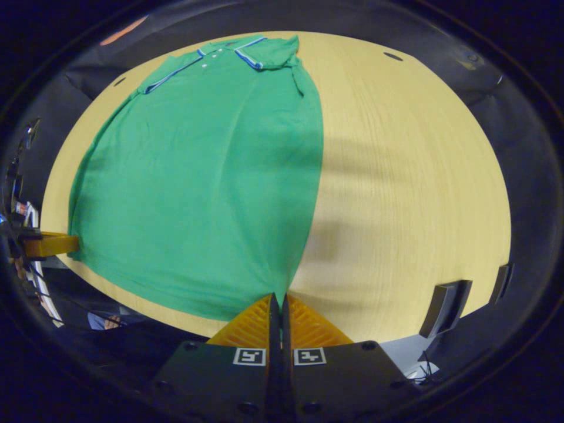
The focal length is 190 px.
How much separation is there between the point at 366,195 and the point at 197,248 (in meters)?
0.16

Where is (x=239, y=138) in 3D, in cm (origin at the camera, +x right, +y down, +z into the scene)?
(-4.1, -8.1, 17.0)

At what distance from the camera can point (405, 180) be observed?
0.16 metres

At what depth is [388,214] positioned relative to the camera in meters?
0.15

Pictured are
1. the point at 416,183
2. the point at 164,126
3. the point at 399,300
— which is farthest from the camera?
the point at 164,126

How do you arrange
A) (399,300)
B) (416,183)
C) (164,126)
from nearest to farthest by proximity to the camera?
(399,300)
(416,183)
(164,126)

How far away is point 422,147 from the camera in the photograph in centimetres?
16.6

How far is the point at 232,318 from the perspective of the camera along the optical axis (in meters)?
0.14

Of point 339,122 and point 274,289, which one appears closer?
point 274,289

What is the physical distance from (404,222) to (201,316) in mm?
216

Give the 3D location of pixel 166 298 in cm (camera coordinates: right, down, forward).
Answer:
(-11.4, 9.6, 14.2)

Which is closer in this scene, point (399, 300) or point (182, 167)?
point (399, 300)

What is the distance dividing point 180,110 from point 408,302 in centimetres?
36.4

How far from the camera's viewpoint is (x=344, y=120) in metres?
0.18

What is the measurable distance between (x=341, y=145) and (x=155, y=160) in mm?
199

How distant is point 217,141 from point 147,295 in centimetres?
19.8

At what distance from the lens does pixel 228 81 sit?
7.83 inches

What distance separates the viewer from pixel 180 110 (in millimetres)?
187

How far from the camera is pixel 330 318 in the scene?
13.6cm

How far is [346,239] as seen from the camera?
0.491 ft

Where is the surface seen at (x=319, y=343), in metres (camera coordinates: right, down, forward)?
(0.020, 0.076, 0.071)

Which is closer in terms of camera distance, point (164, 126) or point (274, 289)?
point (274, 289)

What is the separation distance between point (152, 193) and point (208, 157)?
0.240ft
